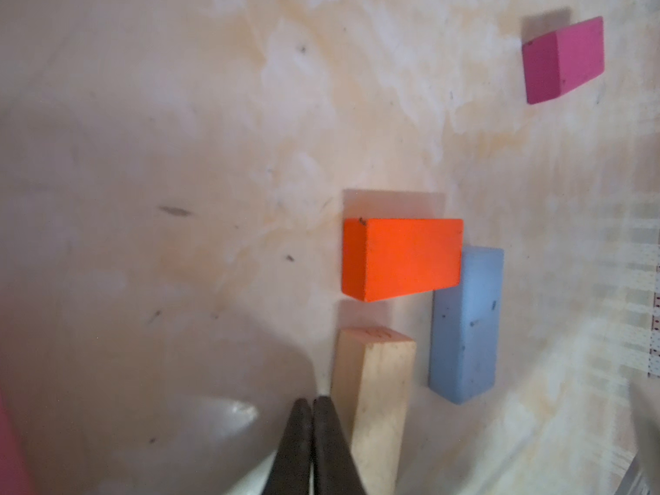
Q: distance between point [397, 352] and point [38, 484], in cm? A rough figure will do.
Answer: Straight-line distance, point [397, 352] to point [38, 484]: 10 cm.
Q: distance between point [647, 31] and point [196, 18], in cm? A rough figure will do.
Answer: Straight-line distance, point [647, 31] to point [196, 18]: 39 cm.
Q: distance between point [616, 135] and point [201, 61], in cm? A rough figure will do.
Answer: Straight-line distance, point [616, 135] to point [201, 61]: 32 cm.
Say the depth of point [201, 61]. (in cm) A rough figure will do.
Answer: The camera is separated from point [201, 61] by 7 cm.
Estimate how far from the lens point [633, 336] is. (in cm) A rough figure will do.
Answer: Relative to the camera, point [633, 336] sits at a depth of 34 cm.
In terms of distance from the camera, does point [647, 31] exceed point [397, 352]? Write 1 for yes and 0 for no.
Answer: 1
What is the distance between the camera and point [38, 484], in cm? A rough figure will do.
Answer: Looking through the camera, point [38, 484] is about 6 cm away.
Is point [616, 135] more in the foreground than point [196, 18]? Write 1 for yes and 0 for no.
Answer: 0
